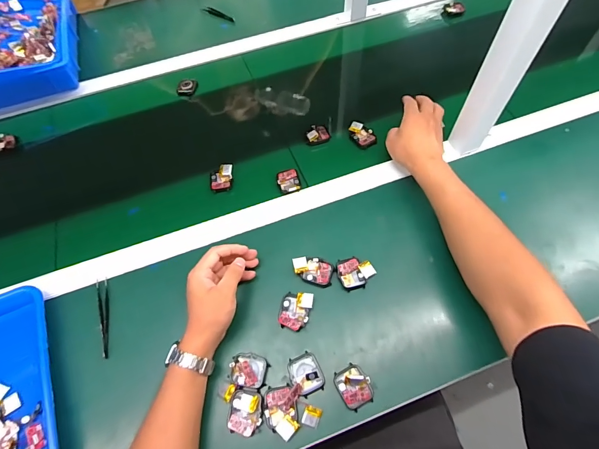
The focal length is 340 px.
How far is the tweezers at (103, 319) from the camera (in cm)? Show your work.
Edge pixels: (101, 280), (108, 358)
Physical span parallel to the image plane ≈ 10.9 cm
Span in pixels = √((108 − 101)² + (358 − 280)²) = 78 px
Depth = focal length × physical span / span in pixels = 340 × 10.9 / 78 = 47.5 cm
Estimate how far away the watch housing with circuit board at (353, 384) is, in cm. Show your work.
Edge pixels: (349, 363), (372, 401)
Physical span parallel to the image plane ≈ 5.4 cm
Span in pixels = √((372 − 349)² + (401 − 363)²) = 44 px
Depth = focal length × physical span / span in pixels = 340 × 5.4 / 44 = 41.7 cm
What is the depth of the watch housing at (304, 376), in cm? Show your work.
Edge pixels: (296, 356), (313, 392)
Physical span parallel to the image plane ≈ 5.0 cm
Span in pixels = √((313 − 296)² + (392 − 356)²) = 40 px
Depth = focal length × physical span / span in pixels = 340 × 5.0 / 40 = 42.5 cm
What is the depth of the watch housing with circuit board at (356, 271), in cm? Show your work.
Edge pixels: (337, 273), (376, 273)
Physical span parallel to the image plane ≈ 5.6 cm
Span in pixels = 376 − 337 = 39 px
Depth = focal length × physical span / span in pixels = 340 × 5.6 / 39 = 48.8 cm
